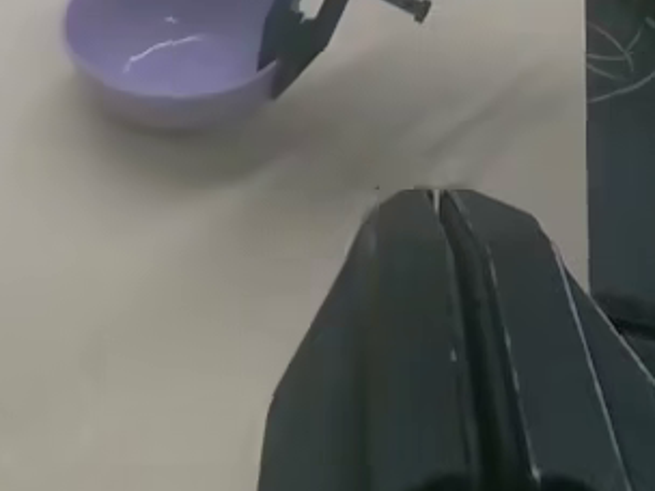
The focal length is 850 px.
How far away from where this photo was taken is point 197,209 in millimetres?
453

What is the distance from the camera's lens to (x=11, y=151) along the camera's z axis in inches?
18.38

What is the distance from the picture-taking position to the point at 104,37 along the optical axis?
0.490 m

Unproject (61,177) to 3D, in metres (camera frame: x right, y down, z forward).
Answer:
(-0.142, -0.037, 0.459)

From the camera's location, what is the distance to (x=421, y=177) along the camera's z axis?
1.562ft

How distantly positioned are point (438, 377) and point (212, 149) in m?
0.419

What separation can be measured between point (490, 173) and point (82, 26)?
0.246 metres

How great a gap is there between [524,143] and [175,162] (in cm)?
20.2

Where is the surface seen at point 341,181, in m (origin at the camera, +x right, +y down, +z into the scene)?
(0.007, -0.036, 0.469)

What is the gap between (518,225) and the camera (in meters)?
0.081

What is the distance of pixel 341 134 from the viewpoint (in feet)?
1.596

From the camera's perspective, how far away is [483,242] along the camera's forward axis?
0.255ft

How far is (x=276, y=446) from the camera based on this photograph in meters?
0.069

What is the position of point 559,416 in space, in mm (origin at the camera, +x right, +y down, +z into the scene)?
(17, 12, 62)

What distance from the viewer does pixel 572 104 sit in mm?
516
